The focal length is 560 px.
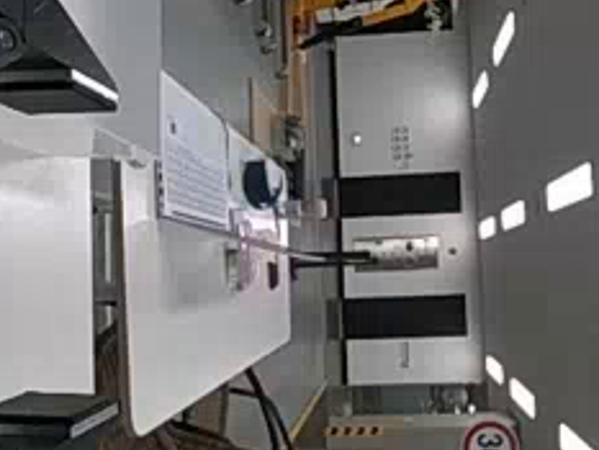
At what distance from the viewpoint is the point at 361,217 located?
8117 mm

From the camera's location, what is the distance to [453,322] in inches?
311.38

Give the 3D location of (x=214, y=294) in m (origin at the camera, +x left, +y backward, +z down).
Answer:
(0.174, -1.190, 0.146)

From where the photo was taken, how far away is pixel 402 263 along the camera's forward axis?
8.06m

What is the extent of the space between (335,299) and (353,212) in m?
1.31

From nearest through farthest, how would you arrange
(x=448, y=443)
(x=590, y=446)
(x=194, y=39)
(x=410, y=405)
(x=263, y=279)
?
(x=263, y=279) < (x=194, y=39) < (x=590, y=446) < (x=448, y=443) < (x=410, y=405)

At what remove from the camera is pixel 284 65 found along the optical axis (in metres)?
5.24

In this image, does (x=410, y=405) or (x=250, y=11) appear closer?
(x=250, y=11)

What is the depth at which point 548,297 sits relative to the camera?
193.40 inches

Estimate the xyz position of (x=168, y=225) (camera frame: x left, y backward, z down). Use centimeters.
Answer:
(22.1, -98.5, 0.1)

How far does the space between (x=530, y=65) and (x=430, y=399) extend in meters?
4.86

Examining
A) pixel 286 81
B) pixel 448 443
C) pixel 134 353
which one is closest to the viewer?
pixel 134 353

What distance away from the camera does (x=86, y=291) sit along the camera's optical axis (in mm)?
519

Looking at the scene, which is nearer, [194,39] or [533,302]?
[194,39]

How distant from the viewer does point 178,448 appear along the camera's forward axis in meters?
1.51

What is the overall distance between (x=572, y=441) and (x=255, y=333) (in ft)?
13.20

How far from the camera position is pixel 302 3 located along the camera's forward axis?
5.52 meters

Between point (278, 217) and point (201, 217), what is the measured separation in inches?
28.33

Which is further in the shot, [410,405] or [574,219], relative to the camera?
[410,405]

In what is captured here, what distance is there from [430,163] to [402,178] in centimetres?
45.9

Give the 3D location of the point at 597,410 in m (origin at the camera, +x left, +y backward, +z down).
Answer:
(-2.221, -3.880, 1.382)

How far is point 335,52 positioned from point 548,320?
4.98 metres

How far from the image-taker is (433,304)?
7959mm
